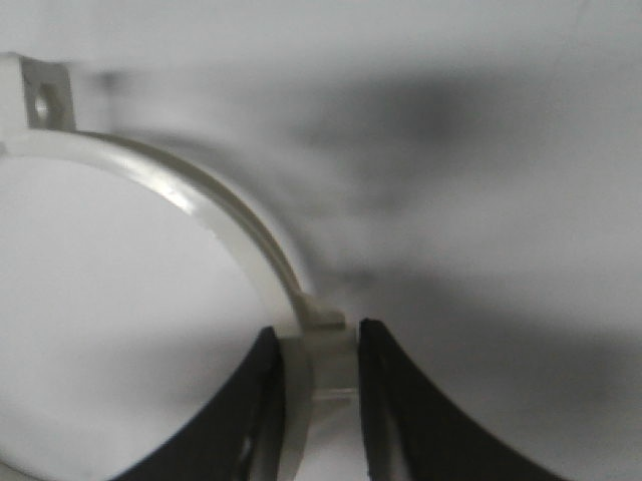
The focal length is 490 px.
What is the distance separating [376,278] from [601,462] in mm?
92

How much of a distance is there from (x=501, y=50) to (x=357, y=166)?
0.050m

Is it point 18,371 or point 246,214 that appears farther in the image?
point 18,371

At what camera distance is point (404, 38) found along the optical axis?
5.37 inches

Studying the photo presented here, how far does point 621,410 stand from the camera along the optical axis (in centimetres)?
15.2

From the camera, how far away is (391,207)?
0.470 ft

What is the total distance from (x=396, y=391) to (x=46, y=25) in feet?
0.433

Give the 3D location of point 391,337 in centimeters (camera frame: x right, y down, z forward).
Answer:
(1.6, 2.3, 10.5)

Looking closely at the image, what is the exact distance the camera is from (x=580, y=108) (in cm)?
13.9

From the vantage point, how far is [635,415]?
0.152 metres

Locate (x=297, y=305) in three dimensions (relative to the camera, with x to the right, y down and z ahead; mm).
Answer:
(-5, 17, 110)

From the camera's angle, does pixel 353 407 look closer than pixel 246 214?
No

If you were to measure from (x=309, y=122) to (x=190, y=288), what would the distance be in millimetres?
60

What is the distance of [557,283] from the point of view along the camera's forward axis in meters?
0.146

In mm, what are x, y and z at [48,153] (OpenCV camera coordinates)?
(-57, -16, 106)

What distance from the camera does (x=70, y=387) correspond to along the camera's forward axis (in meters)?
0.153

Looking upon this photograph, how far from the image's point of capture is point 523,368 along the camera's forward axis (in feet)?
0.492

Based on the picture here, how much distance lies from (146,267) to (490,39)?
11.7cm

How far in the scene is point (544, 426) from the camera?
0.153 m

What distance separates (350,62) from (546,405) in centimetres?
11.8
